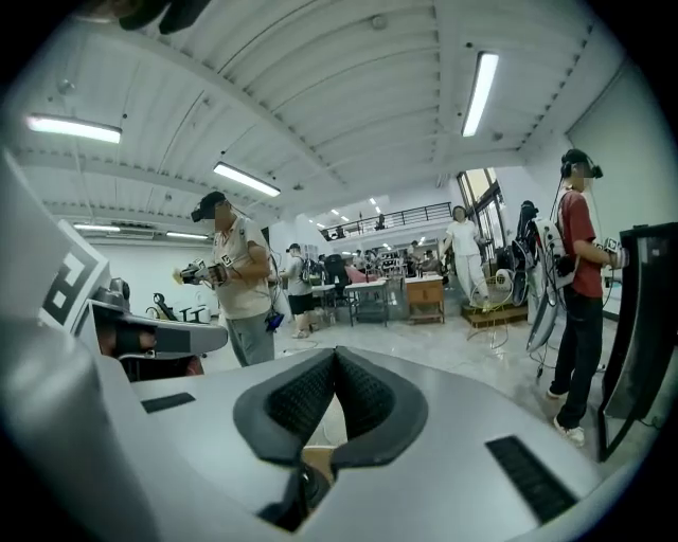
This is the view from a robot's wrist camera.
**At what distance from the camera does the spot at pixel (415, 173) appear? Measure in m. Number only.**
2.41

**What's the z-distance of the spot at pixel (412, 307) from the camera? Measure in m. Number only.**
2.42

**How far does the spot at pixel (360, 328) sit from the spot at pixel (415, 173)? Measure in m. Number only.**
2.86

**farther from camera: the spot at pixel (416, 150) than the spot at pixel (474, 358)? Reply YES or NO.**
YES

**Which one's nearer, the spot at pixel (360, 328) or the spot at pixel (255, 185)?**
spot at pixel (255, 185)

**Does the spot at pixel (271, 194) lie beyond 1 metre of the camera? Reply YES or NO.**
YES

